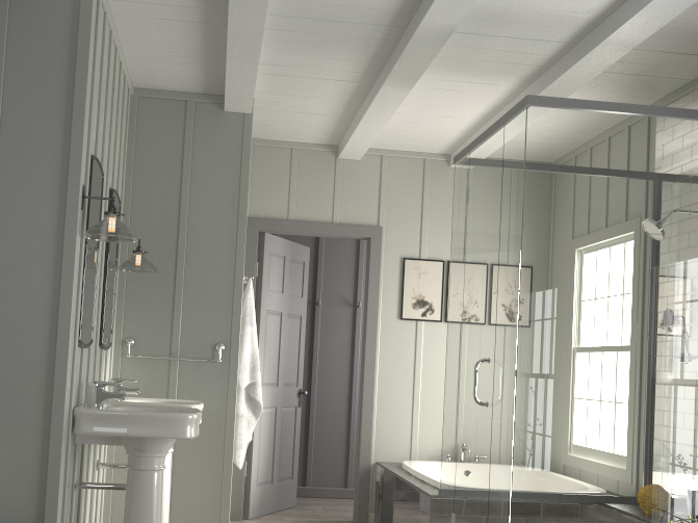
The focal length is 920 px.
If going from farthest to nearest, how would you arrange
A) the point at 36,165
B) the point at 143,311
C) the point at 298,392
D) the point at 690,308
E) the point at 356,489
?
the point at 298,392
the point at 356,489
the point at 143,311
the point at 690,308
the point at 36,165

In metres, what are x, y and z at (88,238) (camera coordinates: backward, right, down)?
(-3.98, -1.13, -0.10)

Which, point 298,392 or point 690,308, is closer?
point 690,308

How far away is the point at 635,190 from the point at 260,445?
11.9ft

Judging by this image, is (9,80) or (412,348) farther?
(412,348)

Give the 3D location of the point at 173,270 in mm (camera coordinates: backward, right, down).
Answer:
(-5604, -1078, 58)

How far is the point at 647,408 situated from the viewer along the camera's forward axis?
401cm

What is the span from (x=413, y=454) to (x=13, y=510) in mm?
3595

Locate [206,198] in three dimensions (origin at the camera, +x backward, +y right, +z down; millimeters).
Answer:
(-5681, -880, -390)

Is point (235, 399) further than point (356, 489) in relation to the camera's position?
No

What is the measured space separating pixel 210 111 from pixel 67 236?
2.14 meters

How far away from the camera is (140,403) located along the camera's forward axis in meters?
4.71

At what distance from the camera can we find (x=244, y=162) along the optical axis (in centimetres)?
574

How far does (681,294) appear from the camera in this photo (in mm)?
4081

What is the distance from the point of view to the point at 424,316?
6836 millimetres

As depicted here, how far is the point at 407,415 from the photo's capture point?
675cm

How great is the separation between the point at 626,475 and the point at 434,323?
2983mm

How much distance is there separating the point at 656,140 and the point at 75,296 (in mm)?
2631

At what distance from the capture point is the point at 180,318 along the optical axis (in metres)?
5.57

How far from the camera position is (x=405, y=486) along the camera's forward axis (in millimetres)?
5682

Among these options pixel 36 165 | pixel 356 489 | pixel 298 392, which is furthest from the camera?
pixel 298 392

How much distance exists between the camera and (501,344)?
13.6 feet

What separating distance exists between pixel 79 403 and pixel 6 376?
48cm
